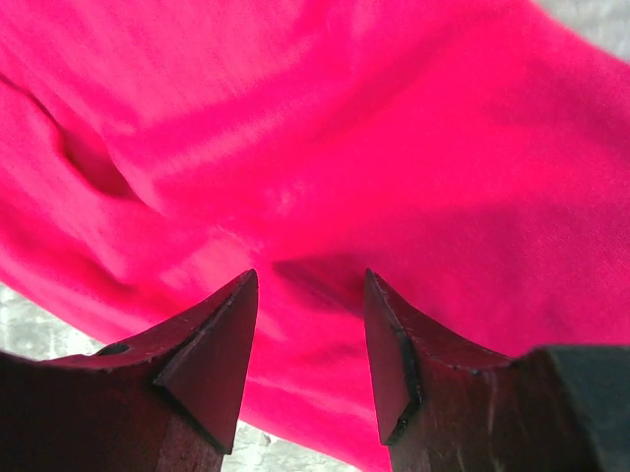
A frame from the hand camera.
Is the red cloth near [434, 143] on the gripper's line, within 4.5 cm? (yes/no)
=> no
From the fingertips, how far forward (along the gripper axis) is the red cloth? I need it in cm.
=> 2.7 cm
